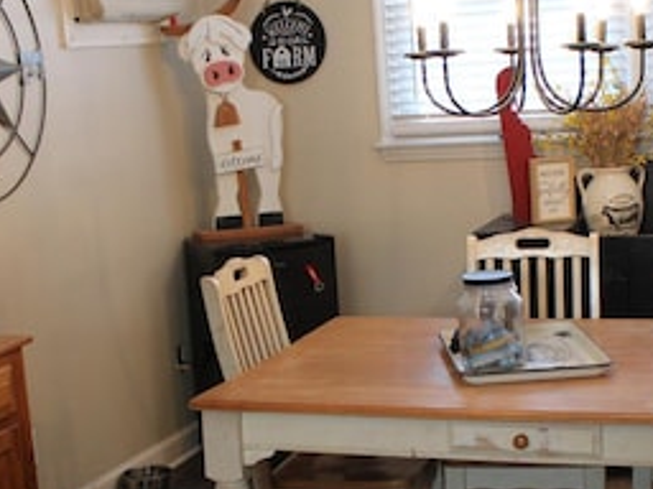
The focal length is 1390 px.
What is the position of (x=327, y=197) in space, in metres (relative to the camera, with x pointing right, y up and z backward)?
(0.01, 0.19, -5.56)

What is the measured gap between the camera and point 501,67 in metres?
5.28

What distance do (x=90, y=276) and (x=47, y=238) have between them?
0.28m

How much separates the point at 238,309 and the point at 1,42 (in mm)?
1276

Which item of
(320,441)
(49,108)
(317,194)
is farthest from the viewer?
(317,194)

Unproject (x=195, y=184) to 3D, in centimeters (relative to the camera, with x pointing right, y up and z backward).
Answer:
(-52, 23, -552)

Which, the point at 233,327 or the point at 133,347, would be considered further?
the point at 133,347

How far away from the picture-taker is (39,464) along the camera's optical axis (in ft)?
14.7

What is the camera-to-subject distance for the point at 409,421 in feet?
9.74

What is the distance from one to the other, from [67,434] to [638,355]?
2140 millimetres

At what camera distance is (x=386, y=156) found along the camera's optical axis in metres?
5.44

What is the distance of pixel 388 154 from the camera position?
5.44 m

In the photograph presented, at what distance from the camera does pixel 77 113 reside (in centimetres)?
476

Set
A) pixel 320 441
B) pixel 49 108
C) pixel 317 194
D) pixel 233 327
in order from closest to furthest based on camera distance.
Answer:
pixel 320 441 → pixel 233 327 → pixel 49 108 → pixel 317 194

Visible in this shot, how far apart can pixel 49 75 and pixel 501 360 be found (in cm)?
213

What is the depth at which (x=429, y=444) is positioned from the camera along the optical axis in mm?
2970

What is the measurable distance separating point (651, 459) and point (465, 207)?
8.58ft

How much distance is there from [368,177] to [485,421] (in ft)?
8.77

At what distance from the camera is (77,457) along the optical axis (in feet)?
15.4

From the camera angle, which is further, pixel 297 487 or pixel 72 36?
pixel 72 36

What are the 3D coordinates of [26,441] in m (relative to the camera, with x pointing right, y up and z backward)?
(-0.76, -0.50, -3.53)

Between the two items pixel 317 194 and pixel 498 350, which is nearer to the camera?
pixel 498 350

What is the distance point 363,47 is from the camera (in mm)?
5405
